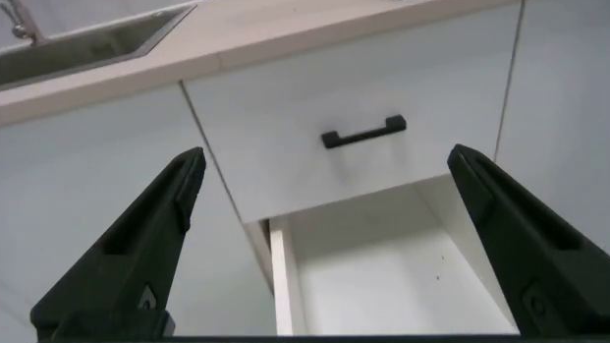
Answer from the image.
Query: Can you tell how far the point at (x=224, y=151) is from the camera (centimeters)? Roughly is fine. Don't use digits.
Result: Forty-two centimetres
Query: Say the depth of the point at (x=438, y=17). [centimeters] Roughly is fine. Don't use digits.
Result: Thirty-five centimetres
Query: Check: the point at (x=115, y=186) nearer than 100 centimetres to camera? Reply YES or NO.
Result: YES
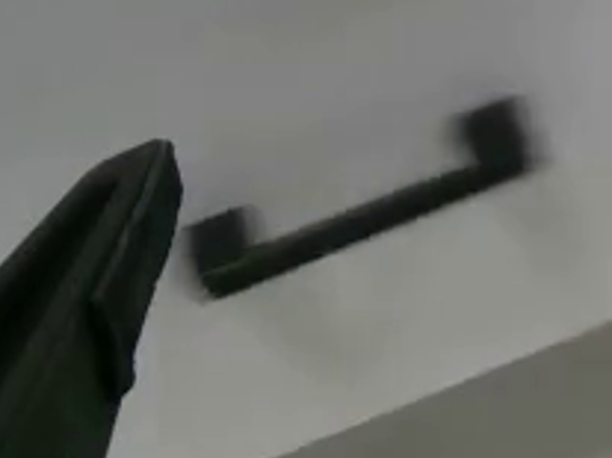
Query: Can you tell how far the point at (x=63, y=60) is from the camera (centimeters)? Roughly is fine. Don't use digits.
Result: Twenty-seven centimetres
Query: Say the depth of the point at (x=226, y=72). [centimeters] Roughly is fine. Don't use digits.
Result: Twenty-seven centimetres
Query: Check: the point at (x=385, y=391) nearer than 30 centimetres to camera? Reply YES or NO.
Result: NO
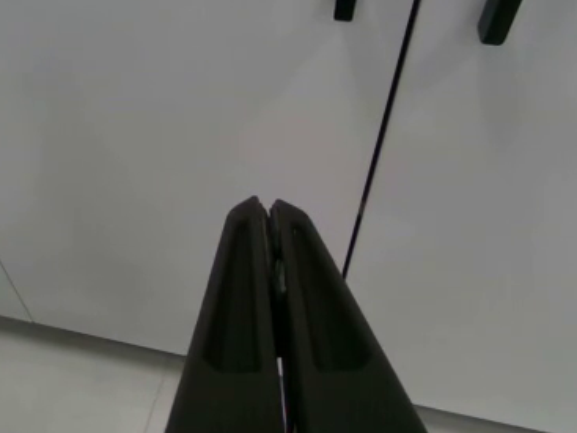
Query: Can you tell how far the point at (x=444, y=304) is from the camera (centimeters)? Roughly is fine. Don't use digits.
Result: Forty-seven centimetres
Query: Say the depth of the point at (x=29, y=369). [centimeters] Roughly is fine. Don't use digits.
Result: Seventy-two centimetres
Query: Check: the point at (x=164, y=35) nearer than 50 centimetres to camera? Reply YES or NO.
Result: YES
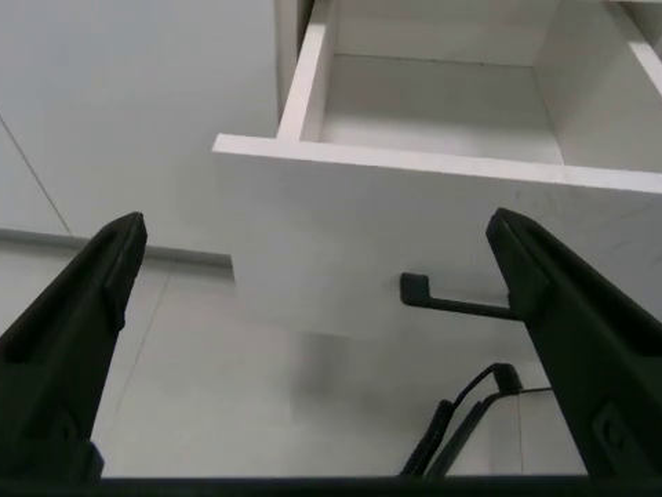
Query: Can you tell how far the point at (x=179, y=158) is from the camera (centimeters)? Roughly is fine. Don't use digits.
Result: Sixty centimetres
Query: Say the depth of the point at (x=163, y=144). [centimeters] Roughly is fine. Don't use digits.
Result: Fifty-nine centimetres
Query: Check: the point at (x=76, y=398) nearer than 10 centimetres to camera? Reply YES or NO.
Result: YES
